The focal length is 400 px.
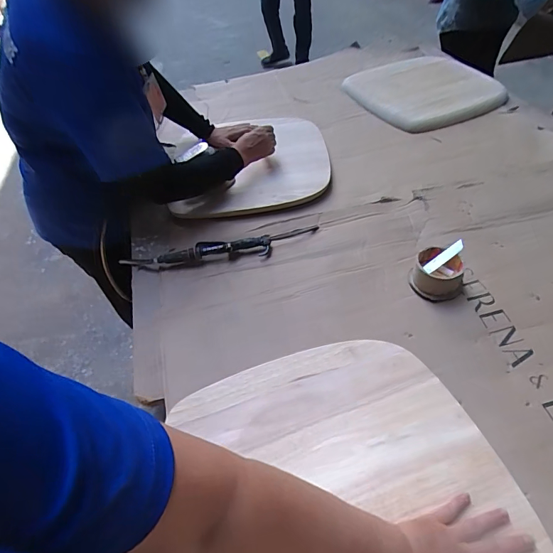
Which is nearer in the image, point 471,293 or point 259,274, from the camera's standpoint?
point 471,293

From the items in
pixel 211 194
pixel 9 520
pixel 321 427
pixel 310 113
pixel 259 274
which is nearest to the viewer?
pixel 9 520

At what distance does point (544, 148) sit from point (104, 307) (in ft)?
5.91

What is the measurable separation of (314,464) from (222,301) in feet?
1.11

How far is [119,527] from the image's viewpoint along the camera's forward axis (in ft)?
0.76

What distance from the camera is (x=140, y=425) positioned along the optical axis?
26.7 cm

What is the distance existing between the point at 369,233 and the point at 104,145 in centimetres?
59.7

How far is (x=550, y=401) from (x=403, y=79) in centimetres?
100.9

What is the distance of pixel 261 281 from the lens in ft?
2.58

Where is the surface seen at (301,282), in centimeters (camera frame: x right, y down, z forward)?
(4.9, 1.2, 76.9)

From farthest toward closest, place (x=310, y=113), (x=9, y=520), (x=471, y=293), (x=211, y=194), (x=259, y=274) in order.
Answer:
1. (x=310, y=113)
2. (x=211, y=194)
3. (x=259, y=274)
4. (x=471, y=293)
5. (x=9, y=520)

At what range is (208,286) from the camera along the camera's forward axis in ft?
2.61

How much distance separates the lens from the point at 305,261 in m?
0.81

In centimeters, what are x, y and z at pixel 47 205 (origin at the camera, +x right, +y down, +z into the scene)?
(-54.1, -16.7, 94.6)

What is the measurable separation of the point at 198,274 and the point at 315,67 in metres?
0.96

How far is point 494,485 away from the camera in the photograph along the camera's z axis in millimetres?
489

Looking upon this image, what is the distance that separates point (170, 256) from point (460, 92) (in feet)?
3.11

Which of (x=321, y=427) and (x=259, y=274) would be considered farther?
(x=259, y=274)

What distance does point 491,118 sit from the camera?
3.582 ft

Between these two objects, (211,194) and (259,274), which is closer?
(259,274)

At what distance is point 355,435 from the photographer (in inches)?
21.69

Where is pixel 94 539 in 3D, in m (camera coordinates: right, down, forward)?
(-0.102, 0.147, 0.224)

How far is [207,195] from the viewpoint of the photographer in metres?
0.94
